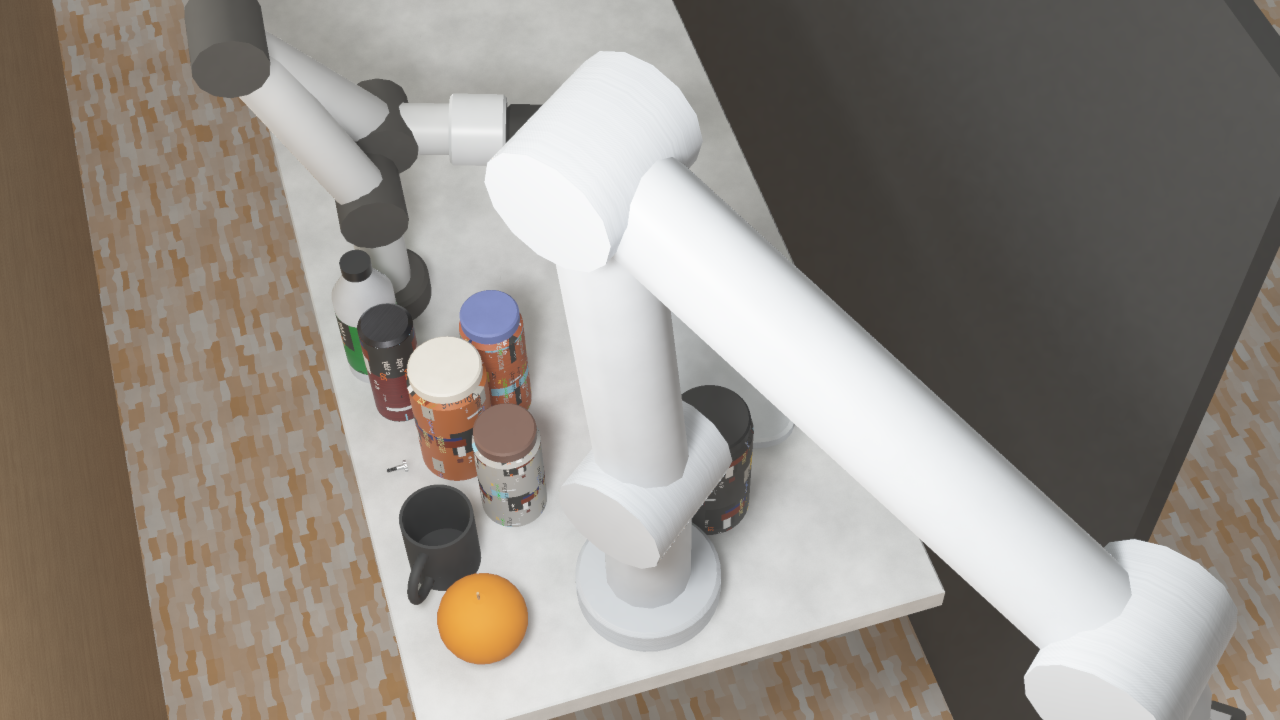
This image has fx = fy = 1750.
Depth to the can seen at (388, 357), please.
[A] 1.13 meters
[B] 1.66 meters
B

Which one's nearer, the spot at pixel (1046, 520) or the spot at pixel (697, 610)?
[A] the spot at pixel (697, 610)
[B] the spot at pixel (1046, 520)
B

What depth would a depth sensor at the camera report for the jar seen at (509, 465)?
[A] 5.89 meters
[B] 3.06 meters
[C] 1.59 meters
C

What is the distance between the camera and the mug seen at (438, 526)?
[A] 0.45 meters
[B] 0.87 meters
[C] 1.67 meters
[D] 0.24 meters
C

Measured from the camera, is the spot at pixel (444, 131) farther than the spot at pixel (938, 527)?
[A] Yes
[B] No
A

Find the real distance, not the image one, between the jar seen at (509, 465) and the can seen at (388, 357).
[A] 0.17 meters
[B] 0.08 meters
A

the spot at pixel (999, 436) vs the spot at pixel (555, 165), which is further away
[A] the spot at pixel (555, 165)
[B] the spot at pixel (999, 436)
B

